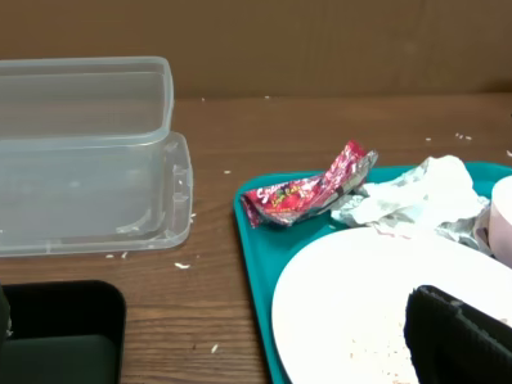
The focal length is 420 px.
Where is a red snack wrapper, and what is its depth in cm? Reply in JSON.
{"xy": [291, 202], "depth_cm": 36.4}
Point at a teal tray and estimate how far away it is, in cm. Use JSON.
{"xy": [272, 244], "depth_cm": 34.6}
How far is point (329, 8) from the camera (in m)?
0.562
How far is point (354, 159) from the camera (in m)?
0.386
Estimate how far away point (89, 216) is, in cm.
37.6
